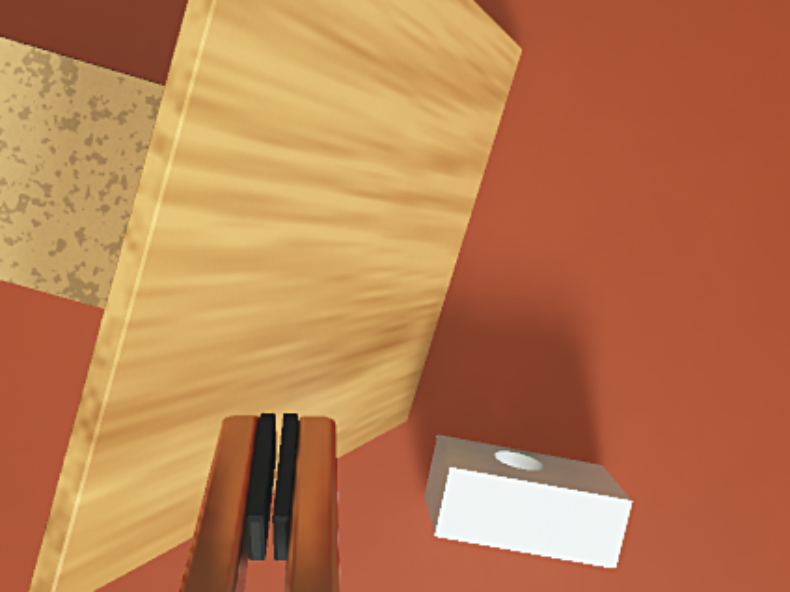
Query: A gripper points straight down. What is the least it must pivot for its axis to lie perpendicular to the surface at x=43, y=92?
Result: approximately 0 degrees
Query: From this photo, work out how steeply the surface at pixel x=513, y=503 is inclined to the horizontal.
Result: approximately 0 degrees
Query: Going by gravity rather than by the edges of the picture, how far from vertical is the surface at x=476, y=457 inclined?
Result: approximately 0 degrees
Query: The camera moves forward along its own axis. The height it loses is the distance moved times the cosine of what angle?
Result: approximately 11 degrees
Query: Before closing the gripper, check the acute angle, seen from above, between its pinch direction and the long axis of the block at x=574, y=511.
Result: approximately 11 degrees
